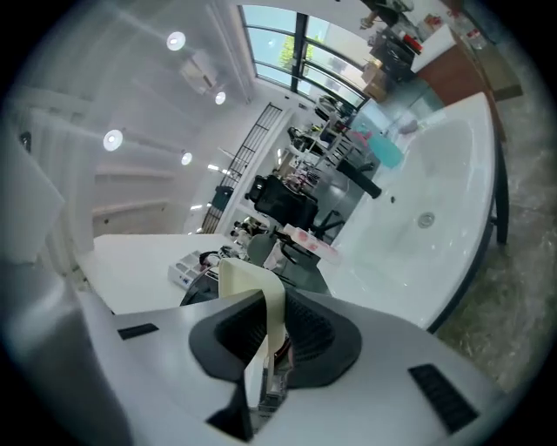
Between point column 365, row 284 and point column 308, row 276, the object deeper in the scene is point column 308, row 276.
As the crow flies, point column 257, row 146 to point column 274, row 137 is 0.9 m.
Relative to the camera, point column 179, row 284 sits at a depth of 1.9 m.
